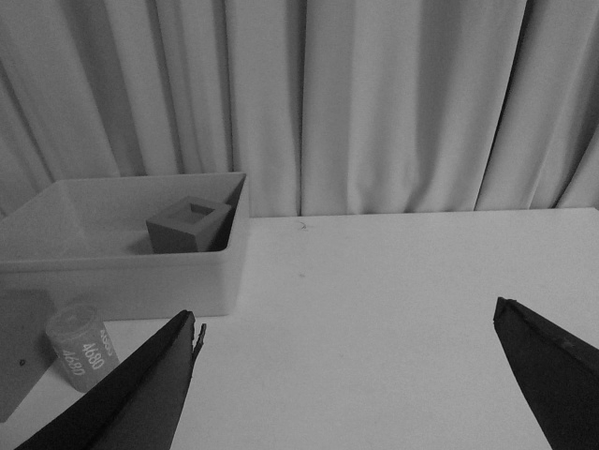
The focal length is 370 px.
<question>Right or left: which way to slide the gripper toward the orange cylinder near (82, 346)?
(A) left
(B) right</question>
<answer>A</answer>
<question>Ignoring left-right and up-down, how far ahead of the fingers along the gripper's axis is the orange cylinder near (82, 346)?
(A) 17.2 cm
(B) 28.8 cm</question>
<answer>A</answer>
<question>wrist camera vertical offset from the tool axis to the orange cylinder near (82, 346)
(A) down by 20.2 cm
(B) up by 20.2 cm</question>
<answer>A</answer>
